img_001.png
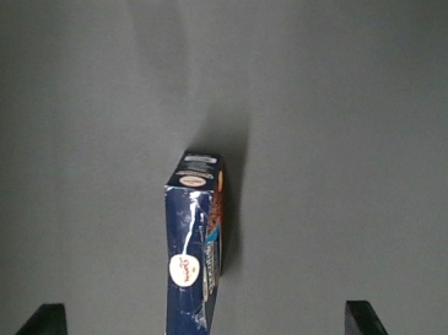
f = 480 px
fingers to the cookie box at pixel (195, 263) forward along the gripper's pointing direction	20.4 cm
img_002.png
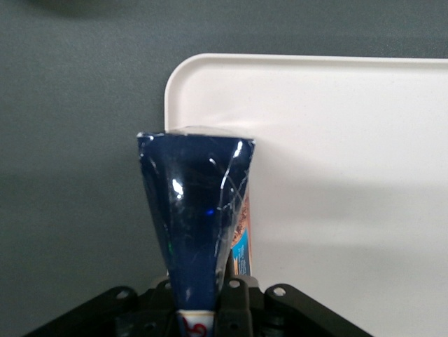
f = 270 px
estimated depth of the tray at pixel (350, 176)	21.6 cm
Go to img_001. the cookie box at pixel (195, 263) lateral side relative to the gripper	Left
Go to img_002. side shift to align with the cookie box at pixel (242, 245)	Right: 2.3 cm
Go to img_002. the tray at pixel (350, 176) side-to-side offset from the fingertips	Right: 11.1 cm
